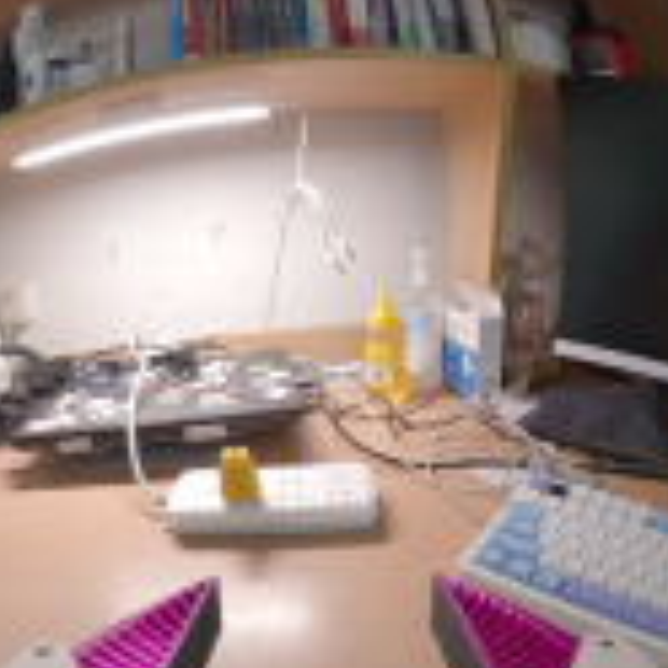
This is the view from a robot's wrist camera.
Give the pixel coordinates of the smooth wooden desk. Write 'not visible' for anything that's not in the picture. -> (304, 611)
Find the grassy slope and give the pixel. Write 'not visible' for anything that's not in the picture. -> not visible
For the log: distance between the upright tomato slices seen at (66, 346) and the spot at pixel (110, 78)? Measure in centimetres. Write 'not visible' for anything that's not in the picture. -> not visible
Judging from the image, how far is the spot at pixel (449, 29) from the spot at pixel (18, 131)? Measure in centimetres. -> 58.2 cm
